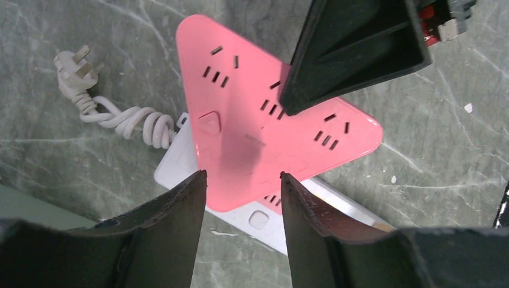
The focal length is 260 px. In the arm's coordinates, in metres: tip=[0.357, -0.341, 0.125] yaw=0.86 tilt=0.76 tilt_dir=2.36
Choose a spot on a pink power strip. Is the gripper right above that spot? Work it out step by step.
Pink power strip: pixel (255, 143)
Going straight down, the gripper lands at: (242, 163)
Gap right in the picture ≈ 0.008 m
Gap up in the picture ≈ 0.015 m
Picture right, in the arm's axes = (cos(yaw), sin(yaw)) = (cos(0.86), sin(0.86)) = (0.652, 0.758)
Picture up, in the arm's axes = (-sin(yaw), cos(yaw)) = (-0.758, 0.652)
Move = gap right · picture right + gap up · picture up = 0.008 · (0.652, 0.758) + 0.015 · (-0.758, 0.652) = (-0.006, 0.016) m
New position = tip + move = (0.357, -0.341) + (-0.006, 0.016) = (0.351, -0.325) m
Distance to move = √((-0.006)² + 0.016²) = 0.017 m
Lined up (within 0.02 m)? 0.017 < 0.02, so yes
